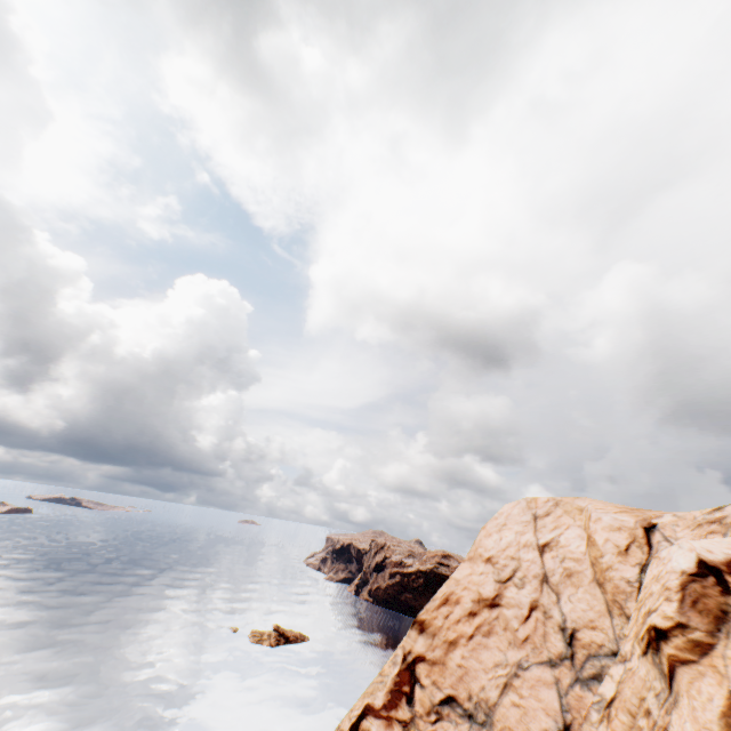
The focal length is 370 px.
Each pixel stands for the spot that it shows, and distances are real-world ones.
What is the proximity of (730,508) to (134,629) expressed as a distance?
252 ft

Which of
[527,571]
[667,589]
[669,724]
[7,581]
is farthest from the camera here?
[7,581]

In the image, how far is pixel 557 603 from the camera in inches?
1437

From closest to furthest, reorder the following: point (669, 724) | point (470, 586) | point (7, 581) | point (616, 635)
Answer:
1. point (669, 724)
2. point (616, 635)
3. point (470, 586)
4. point (7, 581)

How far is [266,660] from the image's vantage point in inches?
2128

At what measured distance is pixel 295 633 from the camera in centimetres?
6450

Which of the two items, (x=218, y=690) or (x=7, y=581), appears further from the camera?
(x=7, y=581)

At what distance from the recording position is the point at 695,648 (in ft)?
55.4

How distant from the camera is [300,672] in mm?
52094

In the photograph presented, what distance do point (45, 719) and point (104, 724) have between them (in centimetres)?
536

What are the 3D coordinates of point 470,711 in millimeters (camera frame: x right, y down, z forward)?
(10329, 34149, 36125)

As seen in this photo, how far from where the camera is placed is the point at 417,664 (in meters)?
42.2

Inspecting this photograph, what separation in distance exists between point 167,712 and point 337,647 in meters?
32.5

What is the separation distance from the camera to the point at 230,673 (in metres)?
48.6

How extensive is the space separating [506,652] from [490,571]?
350 inches

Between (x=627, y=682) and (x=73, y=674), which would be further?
(x=73, y=674)

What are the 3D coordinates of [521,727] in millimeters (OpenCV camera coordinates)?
(13277, 30785, 31125)

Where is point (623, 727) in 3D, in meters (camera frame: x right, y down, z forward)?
(13.10, 18.39, 18.59)

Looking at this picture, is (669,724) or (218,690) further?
(218,690)

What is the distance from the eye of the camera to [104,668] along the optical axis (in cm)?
4484

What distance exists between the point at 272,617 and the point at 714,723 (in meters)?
77.1

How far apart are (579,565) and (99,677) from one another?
2179 inches

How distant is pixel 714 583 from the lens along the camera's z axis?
1894 centimetres
